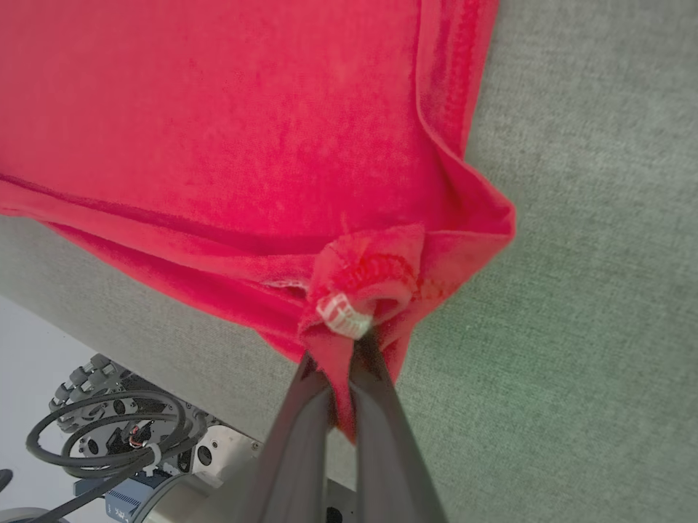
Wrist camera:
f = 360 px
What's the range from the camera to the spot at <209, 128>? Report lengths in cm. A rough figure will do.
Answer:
14 cm
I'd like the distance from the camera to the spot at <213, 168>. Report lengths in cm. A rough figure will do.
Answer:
14 cm
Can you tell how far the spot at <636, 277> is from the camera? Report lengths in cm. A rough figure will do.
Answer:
11 cm
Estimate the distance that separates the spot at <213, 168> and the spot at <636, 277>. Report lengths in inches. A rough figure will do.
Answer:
6 in
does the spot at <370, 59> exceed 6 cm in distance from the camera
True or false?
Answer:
true
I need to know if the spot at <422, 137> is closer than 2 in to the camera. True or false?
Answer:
false
